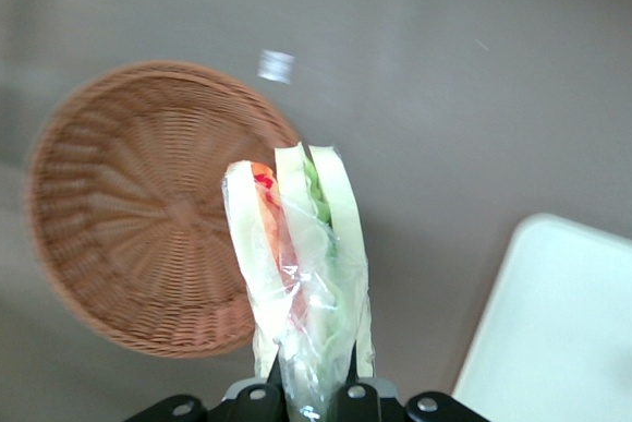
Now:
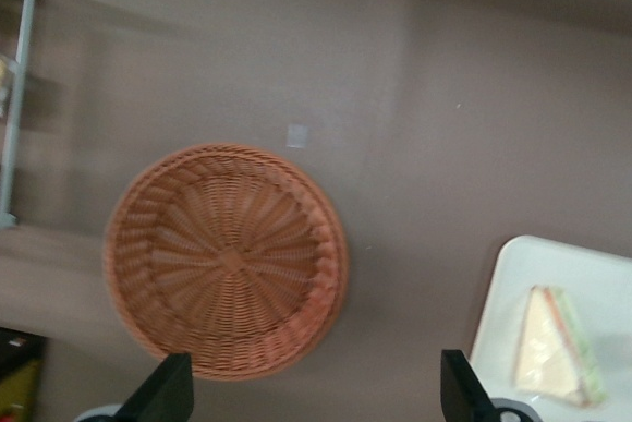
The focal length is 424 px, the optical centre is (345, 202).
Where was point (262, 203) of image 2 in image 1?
[225, 146]
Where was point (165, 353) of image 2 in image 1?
[92, 317]
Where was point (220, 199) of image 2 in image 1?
[176, 136]
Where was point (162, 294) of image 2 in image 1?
[99, 247]
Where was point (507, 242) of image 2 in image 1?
[523, 221]
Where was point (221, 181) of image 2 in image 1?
[179, 115]
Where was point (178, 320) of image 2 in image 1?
[116, 279]
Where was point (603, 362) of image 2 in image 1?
[631, 382]
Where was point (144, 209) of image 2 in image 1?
[79, 140]
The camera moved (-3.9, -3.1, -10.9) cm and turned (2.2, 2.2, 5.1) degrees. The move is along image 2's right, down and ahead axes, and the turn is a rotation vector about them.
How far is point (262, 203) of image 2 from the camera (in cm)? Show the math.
In image 1: (225, 146)
Lens distortion: small
Without the rotation = (225, 146) rotated by (-2.2, -2.2, -5.1) degrees = (204, 174)
Disparity in x = 204 - 262 = -58 px
Pixels from centre = 204 - 345 = -141 px
Depth = (focal length * move right - pixels from centre * move ahead) / disparity = (424 * (-3.9) - (-141) * (-10.9)) / (-58) = (-1653.6 - 1536.9) / (-58) = -3190.5 / (-58) = 55.0 cm
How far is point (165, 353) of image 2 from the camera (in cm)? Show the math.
In image 1: (92, 317)
Lens distortion: small
Without the rotation = (92, 317) rotated by (-2.2, -2.2, -5.1) degrees = (79, 361)
Disparity in x = 79 - 165 = -86 px
Pixels from centre = 79 - 345 = -266 px
Depth = (focal length * move right - pixels from centre * move ahead) / disparity = (424 * (-3.9) - (-266) * (-10.9)) / (-86) = (-1653.6 - 2899.4) / (-86) = -4553 / (-86) = 52.9 cm
